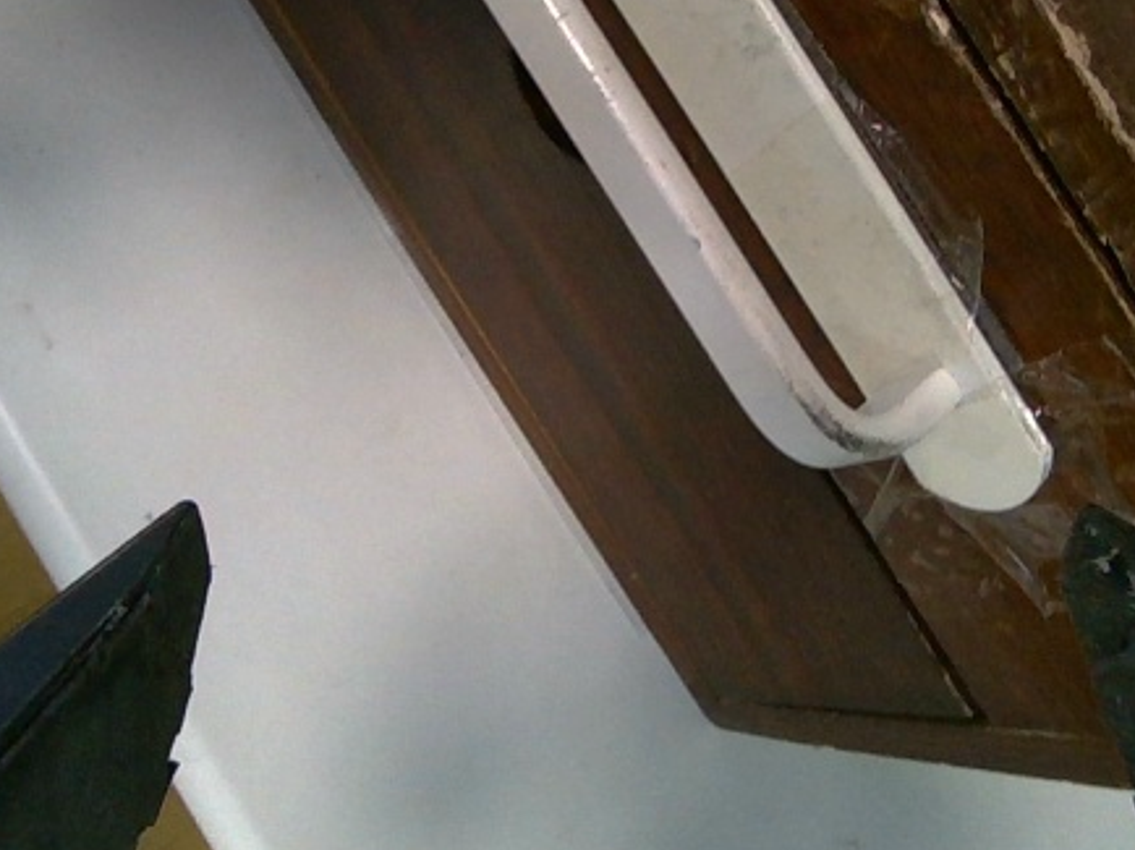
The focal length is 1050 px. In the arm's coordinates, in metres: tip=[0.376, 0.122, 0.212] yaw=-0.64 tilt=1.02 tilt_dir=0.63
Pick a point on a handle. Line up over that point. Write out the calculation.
Handle: at (940, 406)
Where the gripper would land: (209, 673)
Error right in the image ~ 0.082 m
Error up in the image ~ 0.035 m
Image right, in the arm's axes = (cos(yaw), sin(yaw)) = (cos(-0.64), sin(-0.64)) = (0.802, -0.597)
Image up, in the arm's axes = (-sin(yaw), cos(yaw)) = (0.597, 0.802)
Move = error right * image right + error up * image up = 0.082 * (0.802, -0.597) + 0.035 * (0.597, 0.802) = (0.087, -0.021) m
Goal = tip + move = (0.376, 0.122) + (0.087, -0.021) = (0.463, 0.101) m
Distance to move = sqrt(0.087**2 + (-0.021)**2) = 0.089 m
Lined up to begin with (within 0.02 m)? 0.089 >= 0.02, so no
